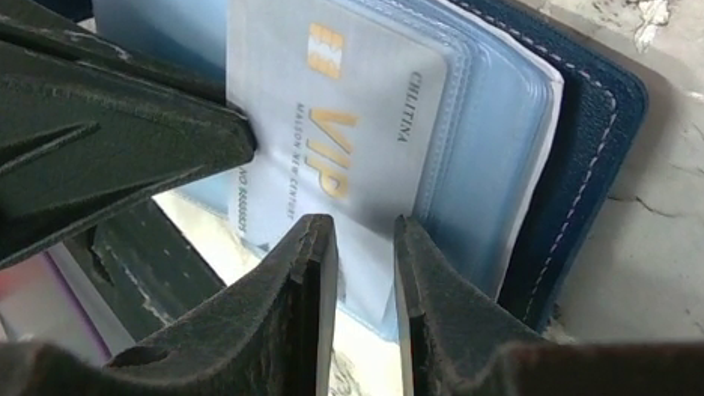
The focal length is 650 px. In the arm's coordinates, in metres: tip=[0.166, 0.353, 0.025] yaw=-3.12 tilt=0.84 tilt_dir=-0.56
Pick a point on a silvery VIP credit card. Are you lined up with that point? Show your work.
Silvery VIP credit card: at (333, 79)
Spot straight below the gripper: (380, 220)
Offset right in the image ≈ -0.009 m
Offset up in the image ≈ 0.033 m
Image right, in the arm's axes = (cos(yaw), sin(yaw)) = (cos(-3.12), sin(-3.12)) = (-1.000, -0.022)
Image up, in the arm's axes = (-sin(yaw), cos(yaw)) = (0.022, -1.000)
Move = offset right × image right + offset up × image up = -0.009 × (-1.000, -0.022) + 0.033 × (0.022, -1.000) = (0.010, -0.033) m
Target = tip + move = (0.166, 0.353) + (0.010, -0.033) = (0.176, 0.320) m
Distance to move = √(0.010² + (-0.033)²) = 0.034 m
Lined up (within 0.02 m)? 0.034 ≥ 0.02, so no
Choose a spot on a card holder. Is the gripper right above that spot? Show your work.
Card holder: at (602, 101)
Spot straight below the gripper: (380, 220)
Offset right in the image ≈ 0.048 m
Offset up in the image ≈ 0.042 m
Image right, in the arm's axes = (cos(yaw), sin(yaw)) = (cos(-3.12), sin(-3.12)) = (-1.000, -0.022)
Image up, in the arm's axes = (-sin(yaw), cos(yaw)) = (0.022, -1.000)
Move = offset right × image right + offset up × image up = 0.048 × (-1.000, -0.022) + 0.042 × (0.022, -1.000) = (-0.047, -0.043) m
Target = tip + move = (0.166, 0.353) + (-0.047, -0.043) = (0.119, 0.310) m
Distance to move = √((-0.047)² + (-0.043)²) = 0.064 m
Lined up (within 0.02 m)? 0.064 ≥ 0.02, so no
